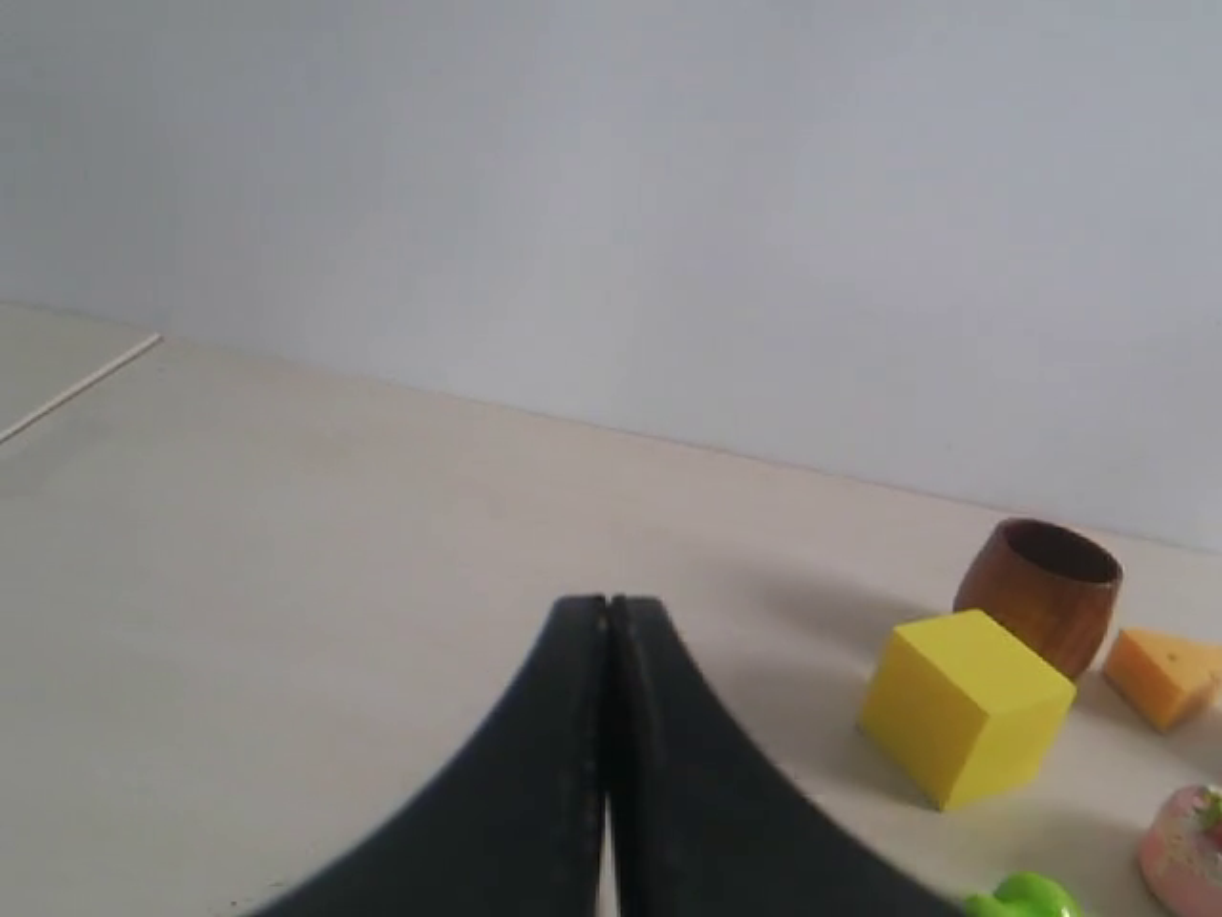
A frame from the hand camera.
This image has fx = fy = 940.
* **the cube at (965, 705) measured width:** 4 inches.
